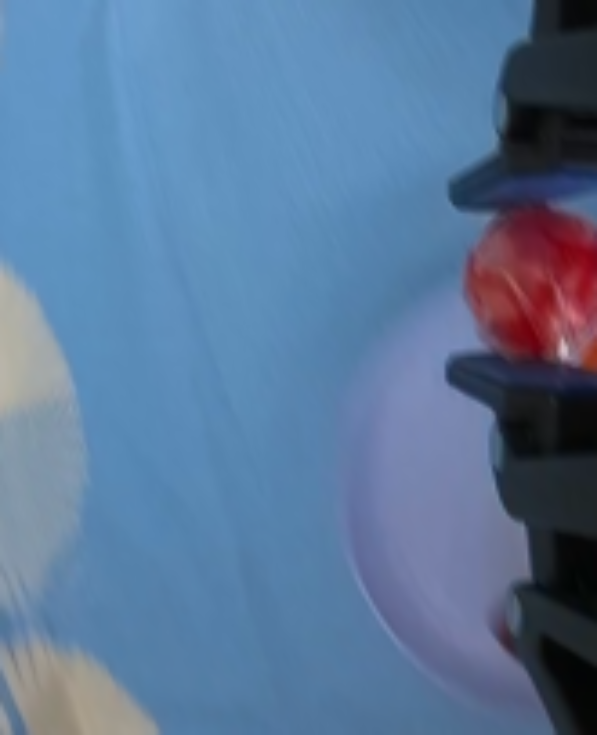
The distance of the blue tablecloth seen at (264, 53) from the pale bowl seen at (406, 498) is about 23 cm.
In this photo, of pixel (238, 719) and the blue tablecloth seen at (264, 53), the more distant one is pixel (238, 719).
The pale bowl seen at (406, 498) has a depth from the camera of 34 cm.
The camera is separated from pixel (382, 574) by 34 cm.
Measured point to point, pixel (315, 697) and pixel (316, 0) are 37 cm apart.
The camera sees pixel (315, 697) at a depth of 40 cm.
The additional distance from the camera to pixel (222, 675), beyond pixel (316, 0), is 10 cm.
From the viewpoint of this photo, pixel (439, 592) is 34 cm away.
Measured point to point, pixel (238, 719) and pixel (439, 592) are 18 cm apart.
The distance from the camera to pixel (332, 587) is 38 cm.
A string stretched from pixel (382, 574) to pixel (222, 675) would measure 16 cm.
